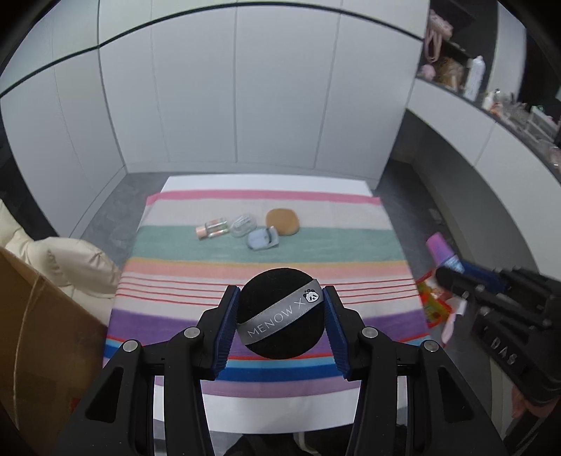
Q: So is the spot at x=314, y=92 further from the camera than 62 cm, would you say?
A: yes
